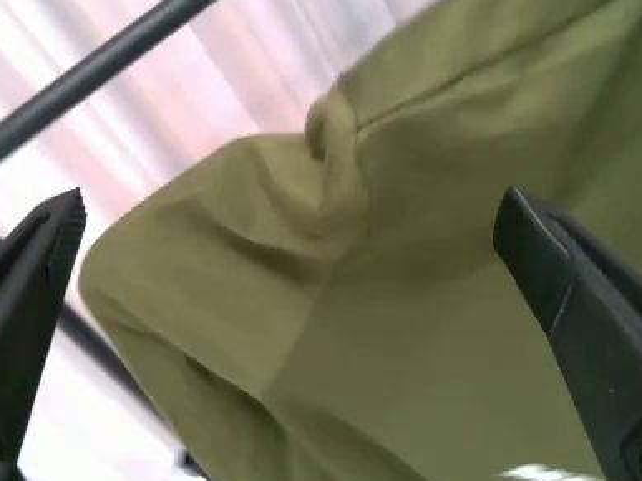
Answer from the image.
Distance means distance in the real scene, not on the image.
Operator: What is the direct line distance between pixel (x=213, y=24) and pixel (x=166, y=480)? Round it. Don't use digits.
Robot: one hundred ten centimetres
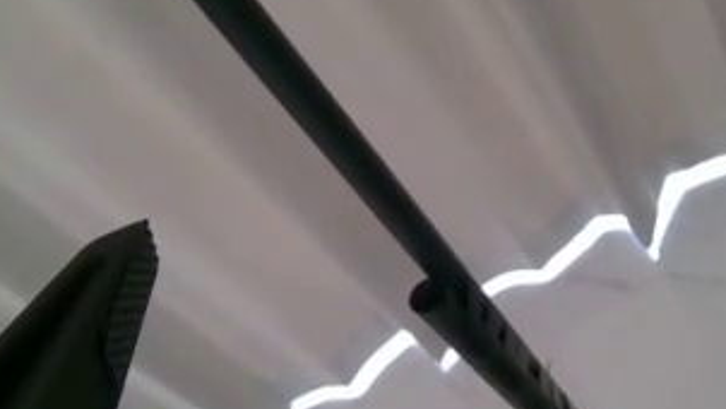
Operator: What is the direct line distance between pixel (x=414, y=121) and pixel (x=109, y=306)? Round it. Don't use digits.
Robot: ninety-six centimetres
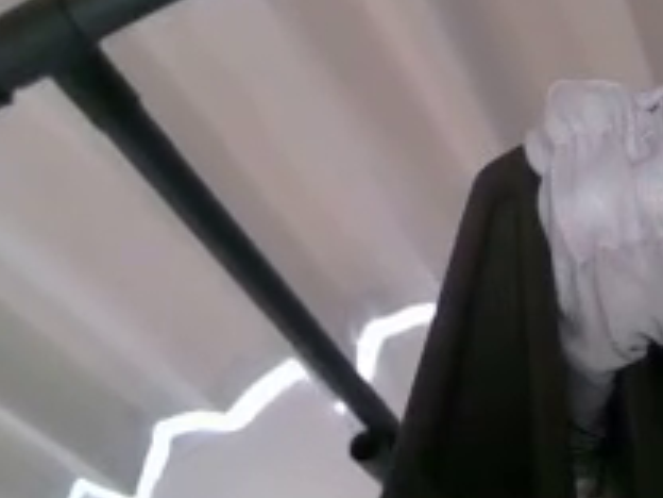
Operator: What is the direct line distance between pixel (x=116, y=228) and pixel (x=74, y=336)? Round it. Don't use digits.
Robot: twenty-one centimetres
